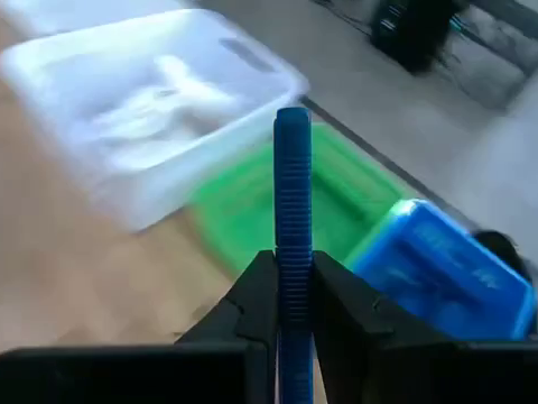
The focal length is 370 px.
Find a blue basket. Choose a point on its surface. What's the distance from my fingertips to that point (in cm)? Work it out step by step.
Where the fingertips would meet: pixel (297, 264), depth ~ 10.9 cm
Blue basket: pixel (425, 264), depth ~ 32.3 cm
Forward = object depth - fingertip depth = 32.3 - 10.9 = 21.4 cm
Right of the fingertips ~ 13.5 cm
Down from the fingertips ~ 3.6 cm
Straight-line distance = sqrt(forward**2 + right**2 + down**2) = sqrt(21.4**2 + 13.5**2 + 3.6**2) = 25.6 cm
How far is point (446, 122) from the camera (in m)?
2.162
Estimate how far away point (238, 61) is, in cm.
35.9
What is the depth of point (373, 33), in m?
2.434
